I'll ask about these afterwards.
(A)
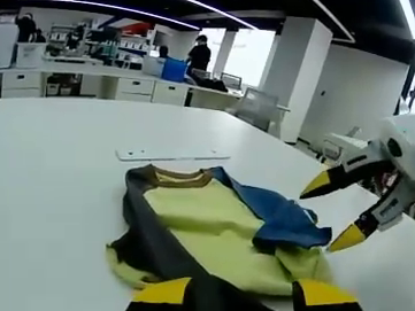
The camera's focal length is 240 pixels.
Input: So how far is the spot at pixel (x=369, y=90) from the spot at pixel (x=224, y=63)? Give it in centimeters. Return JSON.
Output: {"estimate_cm": 375}
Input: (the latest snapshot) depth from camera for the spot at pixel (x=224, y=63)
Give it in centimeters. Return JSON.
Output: {"estimate_cm": 626}
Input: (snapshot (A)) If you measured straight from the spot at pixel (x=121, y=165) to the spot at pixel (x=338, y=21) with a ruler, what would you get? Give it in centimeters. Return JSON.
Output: {"estimate_cm": 472}
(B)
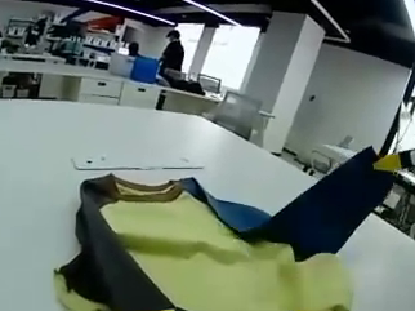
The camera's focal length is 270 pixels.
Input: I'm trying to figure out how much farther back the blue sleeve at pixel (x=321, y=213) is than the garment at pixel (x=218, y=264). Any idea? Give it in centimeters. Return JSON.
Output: {"estimate_cm": 6}
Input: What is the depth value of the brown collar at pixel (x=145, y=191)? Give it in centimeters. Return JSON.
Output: {"estimate_cm": 42}
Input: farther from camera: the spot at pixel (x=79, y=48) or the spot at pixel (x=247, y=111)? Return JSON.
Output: {"estimate": "spot at pixel (x=79, y=48)"}
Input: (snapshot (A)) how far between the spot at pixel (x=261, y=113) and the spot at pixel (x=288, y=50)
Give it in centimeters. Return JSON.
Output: {"estimate_cm": 213}
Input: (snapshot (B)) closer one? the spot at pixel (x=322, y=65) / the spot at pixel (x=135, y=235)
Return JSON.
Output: {"estimate": "spot at pixel (x=135, y=235)"}
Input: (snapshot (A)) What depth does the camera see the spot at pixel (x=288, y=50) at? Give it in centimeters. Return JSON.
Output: {"estimate_cm": 423}
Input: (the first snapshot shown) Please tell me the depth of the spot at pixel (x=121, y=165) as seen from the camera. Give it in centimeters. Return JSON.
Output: {"estimate_cm": 45}
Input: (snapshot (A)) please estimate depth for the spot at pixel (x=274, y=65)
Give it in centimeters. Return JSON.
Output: {"estimate_cm": 450}
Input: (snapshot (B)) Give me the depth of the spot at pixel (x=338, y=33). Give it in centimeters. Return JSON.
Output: {"estimate_cm": 439}
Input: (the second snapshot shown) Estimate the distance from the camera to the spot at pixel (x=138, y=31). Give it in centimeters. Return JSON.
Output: {"estimate_cm": 496}
